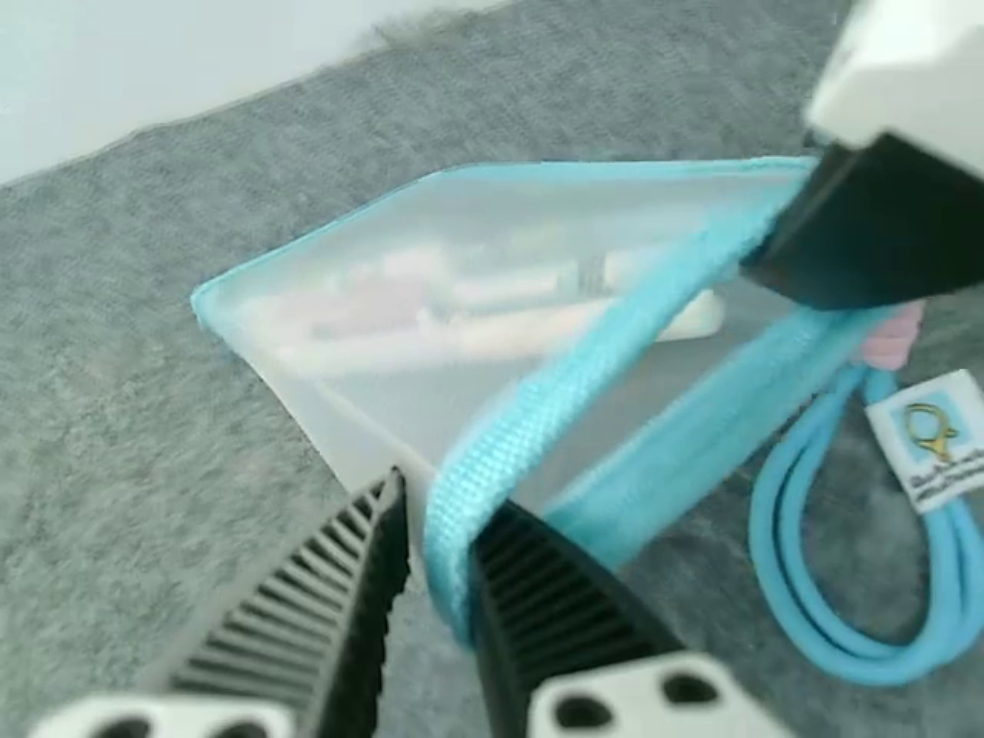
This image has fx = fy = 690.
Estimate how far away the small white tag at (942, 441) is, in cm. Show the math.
Physical size ~ 3.1 cm
Endpoints: (915, 384), (966, 491)
Size in the image = sqrt((966 - 915)**2 + (491 - 384)**2) = 119 px
Distance from the camera = focal length * physical size / size in the image = 690 * 3.1 / 119 = 18.0 cm
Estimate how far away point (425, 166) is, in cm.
29.7
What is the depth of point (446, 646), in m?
0.18
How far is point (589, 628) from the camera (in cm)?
8.9
